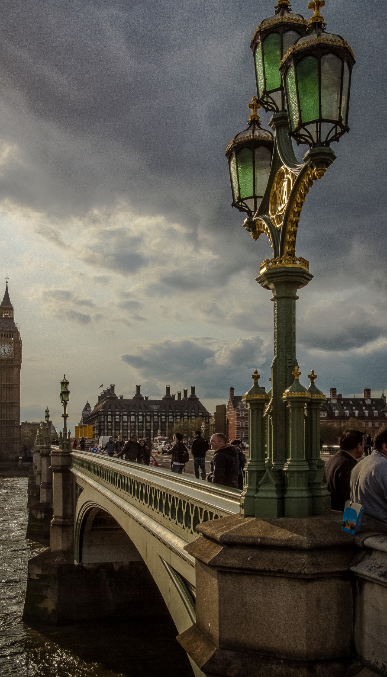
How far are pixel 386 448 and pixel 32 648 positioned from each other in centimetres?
1688

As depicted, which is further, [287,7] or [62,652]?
[62,652]

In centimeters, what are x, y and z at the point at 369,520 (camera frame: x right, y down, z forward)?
(100, 104, 377)

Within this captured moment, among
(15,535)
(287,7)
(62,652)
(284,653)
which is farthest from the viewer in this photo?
(15,535)

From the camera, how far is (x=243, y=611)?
12.5ft

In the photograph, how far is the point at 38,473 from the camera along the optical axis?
5260 centimetres

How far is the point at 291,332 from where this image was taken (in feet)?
14.9

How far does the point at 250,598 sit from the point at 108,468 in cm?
1268

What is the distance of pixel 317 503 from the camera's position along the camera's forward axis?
4.16m

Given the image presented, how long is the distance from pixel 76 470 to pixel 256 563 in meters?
21.9

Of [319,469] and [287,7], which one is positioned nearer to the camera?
[319,469]

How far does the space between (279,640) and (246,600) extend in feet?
0.91

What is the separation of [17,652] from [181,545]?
12.9 m

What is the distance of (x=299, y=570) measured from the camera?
3572mm

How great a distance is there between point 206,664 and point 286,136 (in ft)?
11.8

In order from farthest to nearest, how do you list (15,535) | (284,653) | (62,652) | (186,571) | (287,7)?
(15,535) → (62,652) → (186,571) → (287,7) → (284,653)

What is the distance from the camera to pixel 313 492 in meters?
4.19

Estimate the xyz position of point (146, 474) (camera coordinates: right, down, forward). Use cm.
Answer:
(-85, 244, 1197)

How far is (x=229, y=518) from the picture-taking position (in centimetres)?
435

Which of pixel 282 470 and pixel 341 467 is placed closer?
pixel 282 470

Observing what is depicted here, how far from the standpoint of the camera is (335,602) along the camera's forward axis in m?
3.59

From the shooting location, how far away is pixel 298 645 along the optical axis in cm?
361

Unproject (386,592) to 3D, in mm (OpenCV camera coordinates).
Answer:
(951, 1250, 3262)
